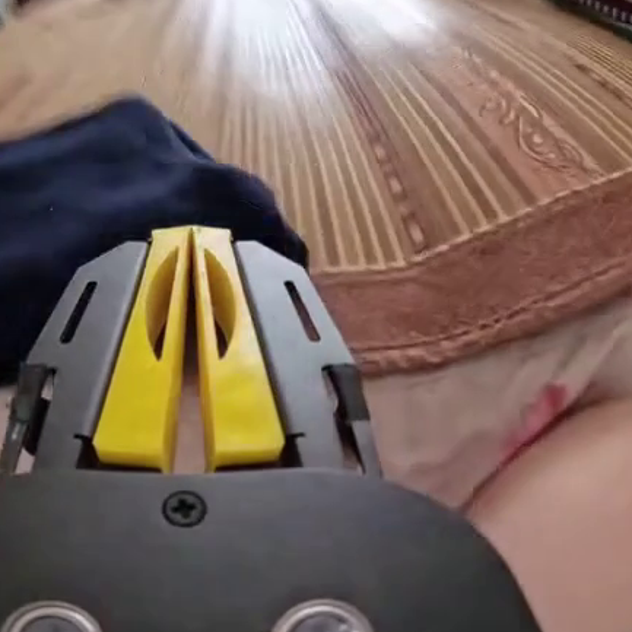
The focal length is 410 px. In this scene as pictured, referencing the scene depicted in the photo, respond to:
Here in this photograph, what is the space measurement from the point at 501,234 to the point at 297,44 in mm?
449

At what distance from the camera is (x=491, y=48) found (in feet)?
1.214

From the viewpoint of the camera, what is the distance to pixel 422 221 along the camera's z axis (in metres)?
0.284

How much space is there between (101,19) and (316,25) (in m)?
0.732

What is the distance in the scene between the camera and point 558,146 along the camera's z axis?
0.871 feet

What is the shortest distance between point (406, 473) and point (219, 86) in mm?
469

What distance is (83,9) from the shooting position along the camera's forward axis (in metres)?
0.933

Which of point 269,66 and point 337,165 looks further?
point 269,66

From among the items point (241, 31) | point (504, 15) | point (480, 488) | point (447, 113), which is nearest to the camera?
point (480, 488)

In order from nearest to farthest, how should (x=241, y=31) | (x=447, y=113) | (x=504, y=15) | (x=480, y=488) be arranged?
(x=480, y=488) → (x=447, y=113) → (x=504, y=15) → (x=241, y=31)

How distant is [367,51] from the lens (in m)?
0.441

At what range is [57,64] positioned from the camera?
0.608 meters

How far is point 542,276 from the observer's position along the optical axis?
0.740 ft

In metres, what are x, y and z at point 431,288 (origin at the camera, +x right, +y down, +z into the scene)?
(0.071, -0.014, 0.257)

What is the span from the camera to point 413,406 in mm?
232

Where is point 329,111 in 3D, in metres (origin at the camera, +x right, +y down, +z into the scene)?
(0.021, -0.204, 0.388)

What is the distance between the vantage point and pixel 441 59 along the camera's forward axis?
1.245ft

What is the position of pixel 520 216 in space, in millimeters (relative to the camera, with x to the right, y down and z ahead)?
(133, -53, 249)

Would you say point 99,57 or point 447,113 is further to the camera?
point 99,57

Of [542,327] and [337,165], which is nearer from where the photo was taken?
[542,327]

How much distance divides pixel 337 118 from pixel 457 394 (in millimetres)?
283

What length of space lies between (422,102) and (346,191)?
12.6cm

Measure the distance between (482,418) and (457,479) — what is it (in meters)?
0.035
